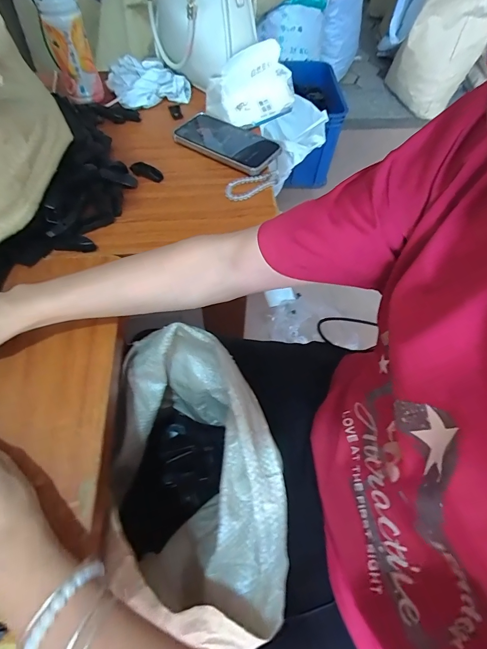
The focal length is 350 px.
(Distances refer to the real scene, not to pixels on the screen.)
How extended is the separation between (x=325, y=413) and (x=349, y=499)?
0.283ft

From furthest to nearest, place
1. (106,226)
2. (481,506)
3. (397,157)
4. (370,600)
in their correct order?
(106,226) → (370,600) → (397,157) → (481,506)

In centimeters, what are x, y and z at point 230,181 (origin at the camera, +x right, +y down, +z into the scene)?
(-2.0, -21.3, 49.4)

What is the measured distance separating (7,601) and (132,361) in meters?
0.255

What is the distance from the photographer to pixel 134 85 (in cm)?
56.7

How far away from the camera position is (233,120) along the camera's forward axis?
0.545 metres

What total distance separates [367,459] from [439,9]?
1814 mm

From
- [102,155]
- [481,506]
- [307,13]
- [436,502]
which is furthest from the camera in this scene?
[307,13]

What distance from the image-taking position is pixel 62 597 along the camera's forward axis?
214 millimetres

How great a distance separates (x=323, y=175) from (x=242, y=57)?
2.917 feet

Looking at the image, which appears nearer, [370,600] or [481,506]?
[481,506]

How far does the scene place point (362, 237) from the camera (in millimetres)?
247

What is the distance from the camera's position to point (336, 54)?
1548 mm

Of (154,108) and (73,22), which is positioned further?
(154,108)

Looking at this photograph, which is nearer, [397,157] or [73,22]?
[397,157]

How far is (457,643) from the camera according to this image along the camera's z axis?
0.229m

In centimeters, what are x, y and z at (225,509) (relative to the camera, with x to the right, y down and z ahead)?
(-2.0, 17.9, 35.3)

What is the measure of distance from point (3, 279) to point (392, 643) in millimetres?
506

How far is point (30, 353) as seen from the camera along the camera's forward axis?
0.355 meters

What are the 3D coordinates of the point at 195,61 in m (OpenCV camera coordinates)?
(-0.085, -0.456, 0.561)

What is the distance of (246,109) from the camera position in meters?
0.550

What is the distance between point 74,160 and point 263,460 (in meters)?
0.461

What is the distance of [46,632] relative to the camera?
20.5cm
